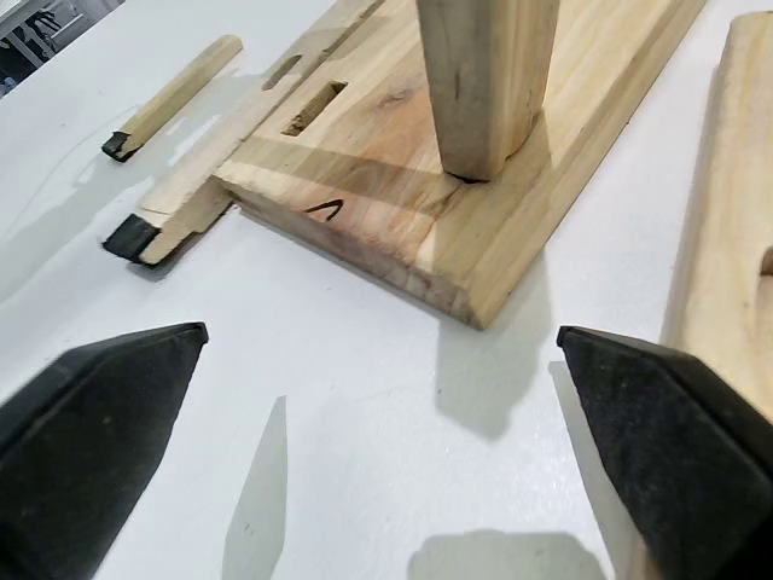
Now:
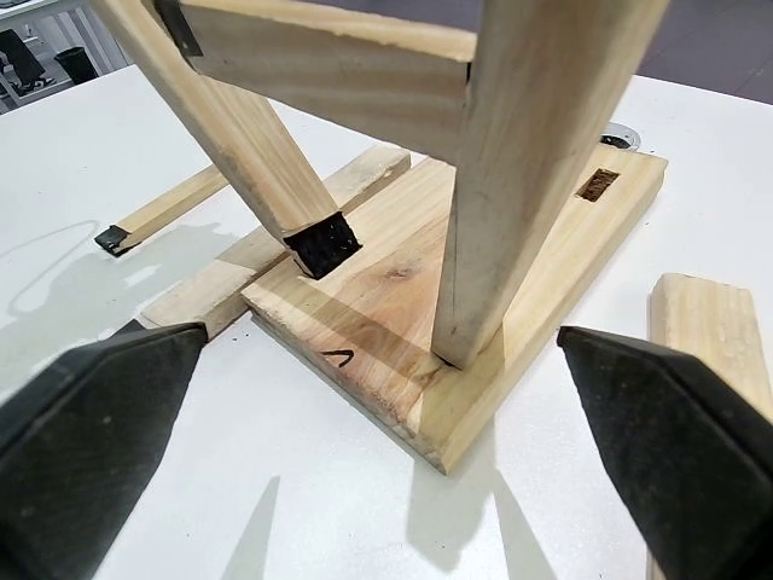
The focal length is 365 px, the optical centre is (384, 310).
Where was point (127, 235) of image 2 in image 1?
[127, 136]
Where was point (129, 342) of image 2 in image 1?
on the gripper
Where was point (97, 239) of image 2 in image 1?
[103, 148]
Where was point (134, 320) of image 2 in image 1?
[136, 210]
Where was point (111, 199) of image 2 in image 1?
[124, 114]
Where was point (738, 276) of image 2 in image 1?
out of view
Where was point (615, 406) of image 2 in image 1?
on the gripper
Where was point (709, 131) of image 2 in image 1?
out of view
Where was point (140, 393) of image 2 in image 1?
on the gripper
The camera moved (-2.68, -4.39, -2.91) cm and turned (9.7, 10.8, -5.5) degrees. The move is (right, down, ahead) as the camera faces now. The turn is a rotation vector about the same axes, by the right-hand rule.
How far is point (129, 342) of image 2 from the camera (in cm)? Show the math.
Same point in image 1: it moves with the camera, so can't triangulate
Depth ≈ 7.1 cm
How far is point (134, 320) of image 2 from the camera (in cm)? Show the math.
Same point in image 1: (136, 210)
Lens distortion: small
Corrected for the turn = (136, 210) rotated by (-9.7, -10.8, 5.5) degrees = (43, 234)
Disparity in x = 43 − 134 = -91 px
Pixels from centre = 43 − 384 = -341 px
Depth = (focal length × move right − pixels from centre × move ahead) ÷ disparity = (365 × (-2.68) − (-341) × (-2.91)) ÷ (-91) = (-978.2 − 992.31) ÷ (-91) = -1970.51 ÷ (-91) = 21.7 cm
